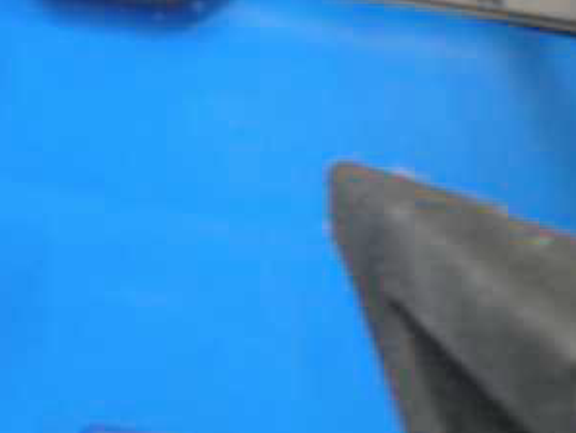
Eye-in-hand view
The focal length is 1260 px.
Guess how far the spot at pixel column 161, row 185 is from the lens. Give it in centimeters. approx. 62.9 centimeters
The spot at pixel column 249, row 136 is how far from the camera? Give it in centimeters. approx. 67.6 centimeters
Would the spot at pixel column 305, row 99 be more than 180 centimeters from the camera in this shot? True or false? false
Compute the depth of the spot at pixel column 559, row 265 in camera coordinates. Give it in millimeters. approx. 109 millimeters
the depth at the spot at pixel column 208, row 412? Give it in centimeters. approx. 52.2 centimeters
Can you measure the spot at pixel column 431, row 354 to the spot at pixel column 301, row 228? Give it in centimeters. approx. 49.8 centimeters
